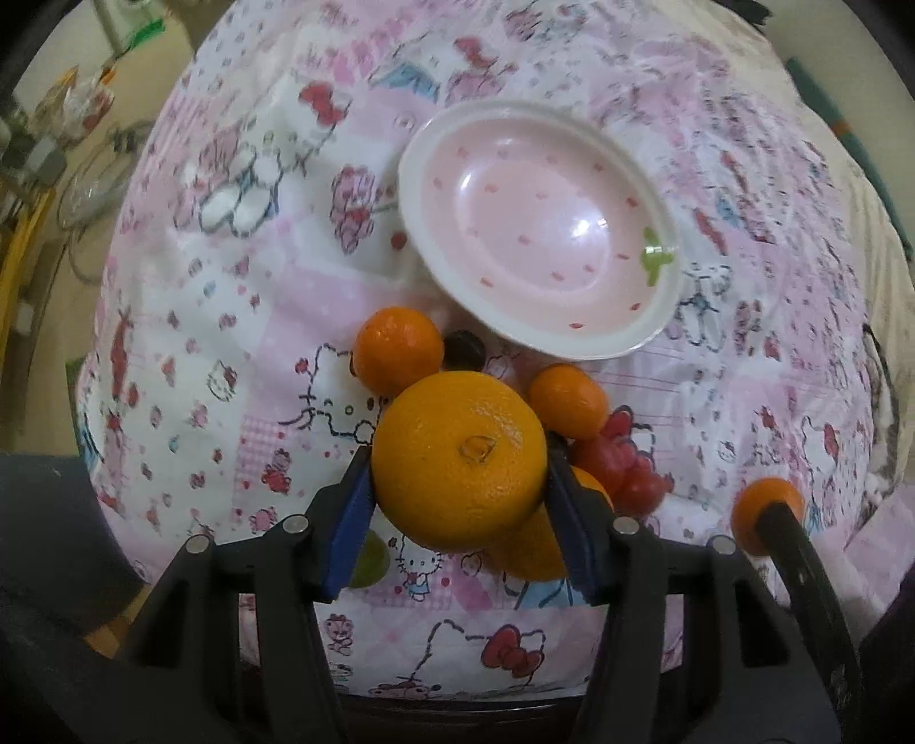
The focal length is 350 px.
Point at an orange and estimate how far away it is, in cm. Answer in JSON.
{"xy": [458, 448], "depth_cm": 9.6}
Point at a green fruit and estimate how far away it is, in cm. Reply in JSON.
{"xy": [373, 561], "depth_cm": 13.8}
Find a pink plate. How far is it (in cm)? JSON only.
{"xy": [529, 213], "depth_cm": 21.7}
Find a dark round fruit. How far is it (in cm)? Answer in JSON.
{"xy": [465, 352], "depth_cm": 18.2}
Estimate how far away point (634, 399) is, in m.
0.202
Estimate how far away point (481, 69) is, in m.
0.220
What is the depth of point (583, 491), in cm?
9.0
